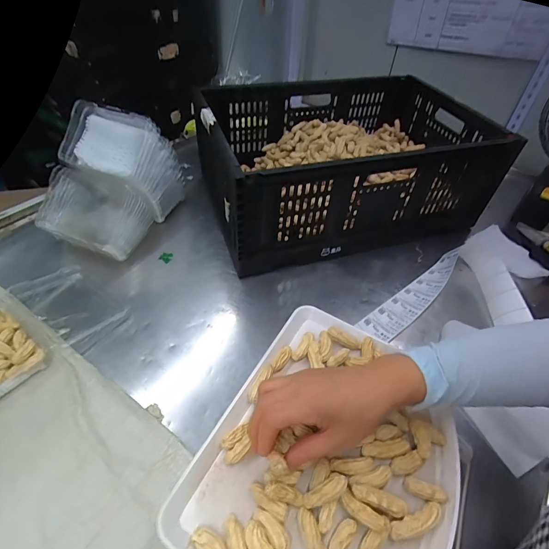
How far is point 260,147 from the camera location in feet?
2.80

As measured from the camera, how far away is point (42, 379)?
478mm

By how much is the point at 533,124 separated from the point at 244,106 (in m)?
0.79

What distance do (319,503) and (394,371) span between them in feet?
0.44

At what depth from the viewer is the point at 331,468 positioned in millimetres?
324

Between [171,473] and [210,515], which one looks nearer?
[210,515]

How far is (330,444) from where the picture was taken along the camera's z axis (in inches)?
11.20

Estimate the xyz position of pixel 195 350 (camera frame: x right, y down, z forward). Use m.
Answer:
(-0.131, 0.125, 0.545)

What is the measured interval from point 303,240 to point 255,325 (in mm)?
195

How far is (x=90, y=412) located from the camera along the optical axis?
45.1 cm

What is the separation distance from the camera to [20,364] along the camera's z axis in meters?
0.47

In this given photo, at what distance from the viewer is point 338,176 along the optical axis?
562 millimetres

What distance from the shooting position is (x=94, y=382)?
1.565ft

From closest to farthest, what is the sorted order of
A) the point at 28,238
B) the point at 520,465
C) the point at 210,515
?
the point at 210,515
the point at 520,465
the point at 28,238

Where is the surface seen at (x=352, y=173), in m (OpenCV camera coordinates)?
(0.133, -0.171, 0.558)

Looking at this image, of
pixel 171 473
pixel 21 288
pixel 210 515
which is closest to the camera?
pixel 210 515

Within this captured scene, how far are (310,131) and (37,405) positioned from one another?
76.4 centimetres

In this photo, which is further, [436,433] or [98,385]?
[98,385]

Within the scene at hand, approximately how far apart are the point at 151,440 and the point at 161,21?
3.034 ft

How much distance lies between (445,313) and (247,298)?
372mm

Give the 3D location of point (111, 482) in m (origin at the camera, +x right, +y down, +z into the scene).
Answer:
(-0.199, 0.254, 0.403)

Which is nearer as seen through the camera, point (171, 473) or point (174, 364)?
point (171, 473)

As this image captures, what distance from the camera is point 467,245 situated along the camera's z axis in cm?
69.2
